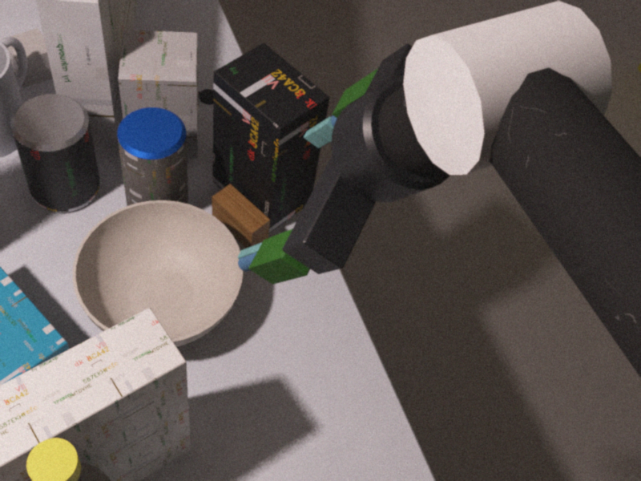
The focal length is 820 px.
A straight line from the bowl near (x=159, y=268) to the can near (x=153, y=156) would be thirteen centimetres long.
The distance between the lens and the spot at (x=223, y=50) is one hundred four centimetres.
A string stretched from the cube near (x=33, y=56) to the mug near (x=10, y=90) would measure ten centimetres.
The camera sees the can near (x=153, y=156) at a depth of seventy-eight centimetres.
